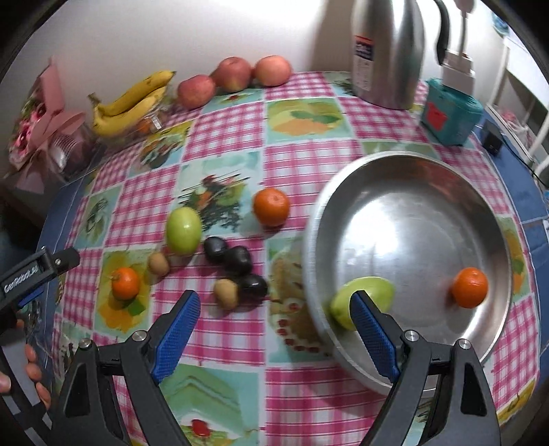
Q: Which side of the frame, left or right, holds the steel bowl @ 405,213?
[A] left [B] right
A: B
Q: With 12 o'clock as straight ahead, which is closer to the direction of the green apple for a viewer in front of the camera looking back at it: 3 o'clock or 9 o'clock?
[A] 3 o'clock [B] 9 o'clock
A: A
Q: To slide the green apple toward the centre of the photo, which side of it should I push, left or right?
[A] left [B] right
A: A
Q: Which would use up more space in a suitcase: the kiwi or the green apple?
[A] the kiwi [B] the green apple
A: B
